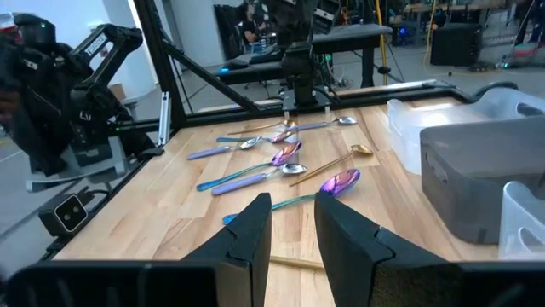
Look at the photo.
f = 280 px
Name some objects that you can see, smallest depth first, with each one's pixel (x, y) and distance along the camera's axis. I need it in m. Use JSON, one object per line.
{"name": "clear plastic bin", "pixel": [522, 234], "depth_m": 0.218}
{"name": "gold spoon", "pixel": [301, 263], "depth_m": 0.297}
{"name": "iridescent spoon", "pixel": [339, 184], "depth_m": 0.390}
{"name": "black speaker box", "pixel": [62, 215], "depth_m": 0.390}
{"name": "clear plastic bin", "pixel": [406, 123], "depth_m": 0.403}
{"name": "iridescent spoon", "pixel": [287, 169], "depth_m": 0.472}
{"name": "gold spoon", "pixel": [362, 149], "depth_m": 0.492}
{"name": "iridescent spoon", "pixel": [288, 152], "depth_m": 0.520}
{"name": "iridescent spoon", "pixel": [249, 143], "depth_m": 0.599}
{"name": "iridescent spoon", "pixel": [283, 136], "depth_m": 0.600}
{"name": "black speaker box", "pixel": [453, 44], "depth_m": 3.971}

